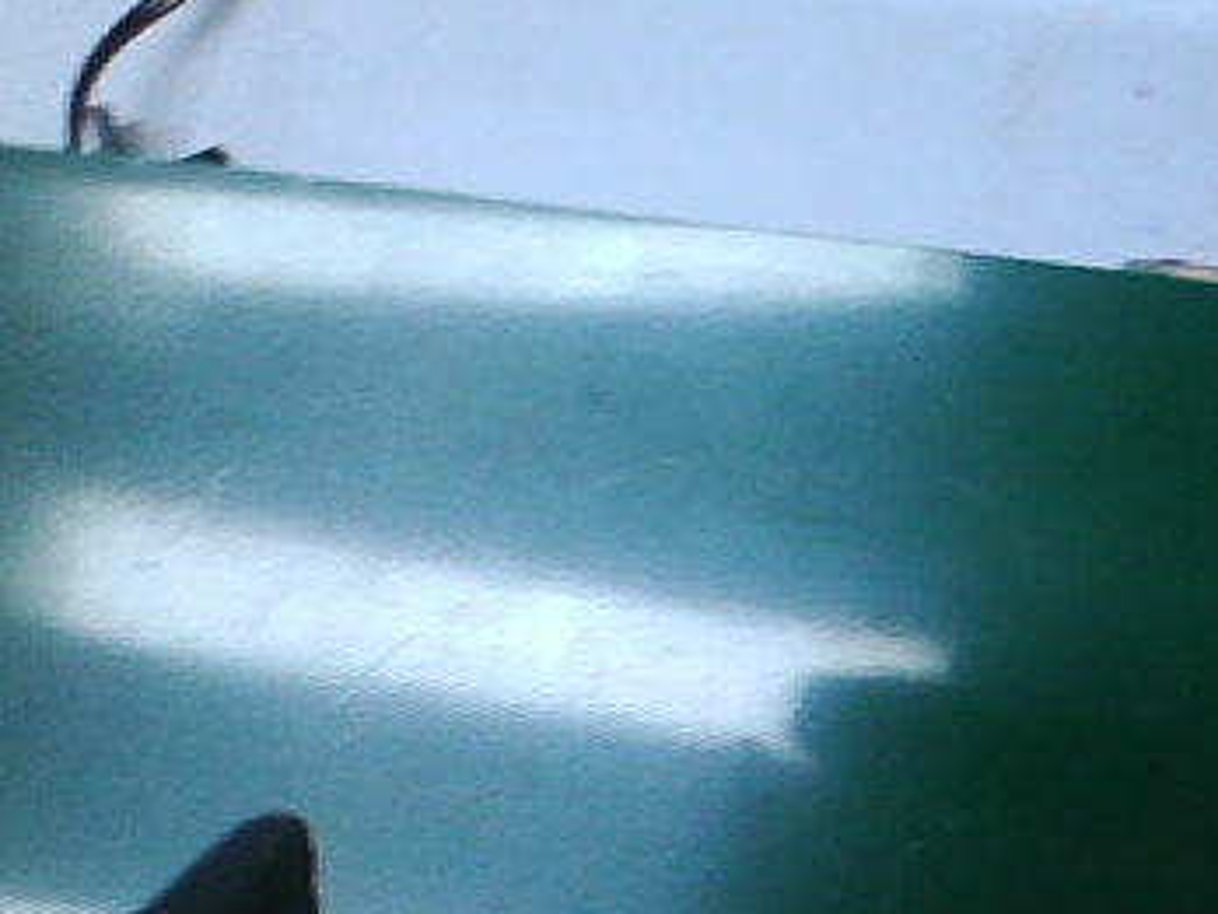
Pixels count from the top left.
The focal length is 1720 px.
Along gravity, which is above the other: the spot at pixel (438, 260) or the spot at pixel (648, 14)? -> the spot at pixel (438, 260)
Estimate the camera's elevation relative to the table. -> 35.1 cm
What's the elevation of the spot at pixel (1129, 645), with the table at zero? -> 7.1 cm
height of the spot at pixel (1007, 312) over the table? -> 7.1 cm
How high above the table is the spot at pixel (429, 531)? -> 7.1 cm
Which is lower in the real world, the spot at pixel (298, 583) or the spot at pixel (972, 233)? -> the spot at pixel (972, 233)
